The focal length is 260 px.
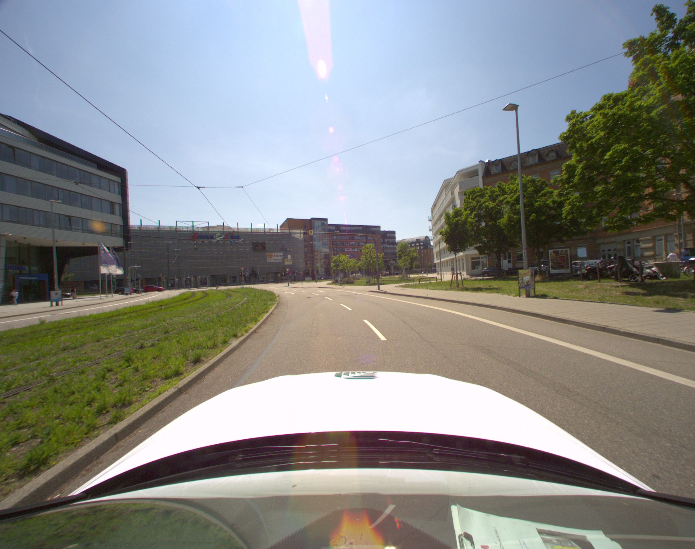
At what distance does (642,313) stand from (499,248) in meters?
24.7

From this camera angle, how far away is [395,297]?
1844cm

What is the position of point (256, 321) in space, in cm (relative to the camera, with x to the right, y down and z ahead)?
(-317, 157, 859)

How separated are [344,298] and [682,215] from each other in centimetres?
1829

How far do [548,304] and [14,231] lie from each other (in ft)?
177

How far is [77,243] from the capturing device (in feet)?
127

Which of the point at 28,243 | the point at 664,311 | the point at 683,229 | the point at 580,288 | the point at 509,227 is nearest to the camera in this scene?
the point at 664,311

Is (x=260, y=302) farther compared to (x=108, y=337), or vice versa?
(x=260, y=302)

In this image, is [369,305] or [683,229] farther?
[683,229]

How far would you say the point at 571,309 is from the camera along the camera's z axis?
8.31 meters

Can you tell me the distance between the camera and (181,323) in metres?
9.54

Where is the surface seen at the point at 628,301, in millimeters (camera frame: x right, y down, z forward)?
(9236, 952, 8694)

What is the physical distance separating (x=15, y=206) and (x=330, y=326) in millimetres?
48370

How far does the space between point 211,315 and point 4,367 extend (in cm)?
670

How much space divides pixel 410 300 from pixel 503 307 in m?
6.09

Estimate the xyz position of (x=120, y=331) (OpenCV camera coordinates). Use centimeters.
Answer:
(-734, 183, 823)

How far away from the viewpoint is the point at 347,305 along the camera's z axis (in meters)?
14.2

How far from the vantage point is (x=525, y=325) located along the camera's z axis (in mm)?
7160

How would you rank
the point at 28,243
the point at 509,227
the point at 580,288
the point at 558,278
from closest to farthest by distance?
the point at 580,288
the point at 558,278
the point at 509,227
the point at 28,243

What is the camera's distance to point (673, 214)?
12.6 metres

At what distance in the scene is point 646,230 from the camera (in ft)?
91.9

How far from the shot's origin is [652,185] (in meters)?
12.2

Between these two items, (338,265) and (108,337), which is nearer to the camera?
(108,337)
